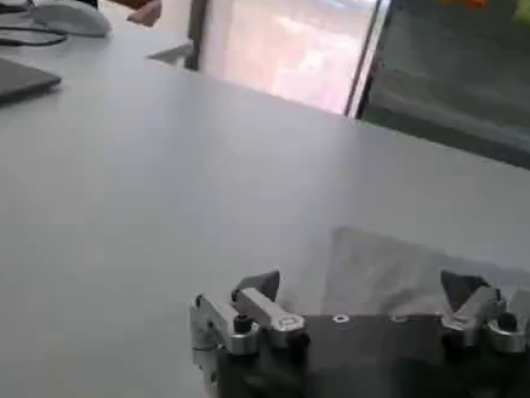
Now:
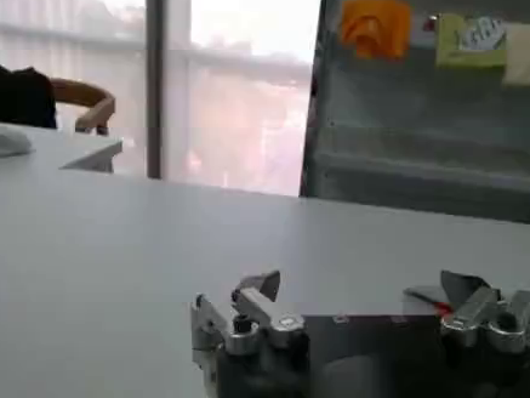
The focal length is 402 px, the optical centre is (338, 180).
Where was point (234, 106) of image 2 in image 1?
[280, 31]
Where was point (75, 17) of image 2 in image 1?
out of view
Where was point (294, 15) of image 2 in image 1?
out of view
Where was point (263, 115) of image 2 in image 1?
[309, 47]
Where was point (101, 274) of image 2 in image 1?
[223, 164]
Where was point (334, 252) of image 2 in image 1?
[436, 185]
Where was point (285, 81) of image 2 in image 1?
[337, 14]
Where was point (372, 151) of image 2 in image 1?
[426, 99]
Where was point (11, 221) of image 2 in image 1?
[117, 99]
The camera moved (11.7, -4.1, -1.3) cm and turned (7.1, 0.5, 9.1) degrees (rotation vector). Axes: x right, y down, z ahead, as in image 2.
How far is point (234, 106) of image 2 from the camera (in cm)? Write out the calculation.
Same point in image 1: (280, 31)
Lens distortion: small
Without the rotation = (280, 31) rotated by (-7.1, -0.5, -9.1) degrees = (260, 96)
Parallax in x = 260 − 234 = 26 px
Pixels from centre = 260 − 338 = -78 px
Depth = (focal length × move right − pixels from centre × move ahead) ÷ parallax = (402 × 11.7 − (-78) × (-1.3)) ÷ 26 = (4703.4 − 101.4) ÷ 26 = 4602 ÷ 26 = 177.0 cm
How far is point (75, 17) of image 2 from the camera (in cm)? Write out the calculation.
Same point in image 1: out of view, so can't triangulate
Depth by eye ≈ 171.0 cm
